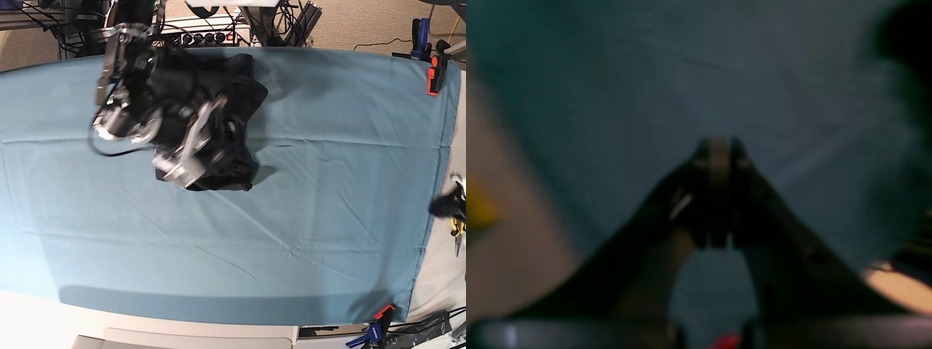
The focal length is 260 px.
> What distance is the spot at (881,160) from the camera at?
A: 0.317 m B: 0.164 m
A
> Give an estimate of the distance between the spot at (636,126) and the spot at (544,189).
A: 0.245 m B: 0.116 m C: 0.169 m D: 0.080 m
B
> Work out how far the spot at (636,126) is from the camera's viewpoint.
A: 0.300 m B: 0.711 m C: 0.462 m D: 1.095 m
A
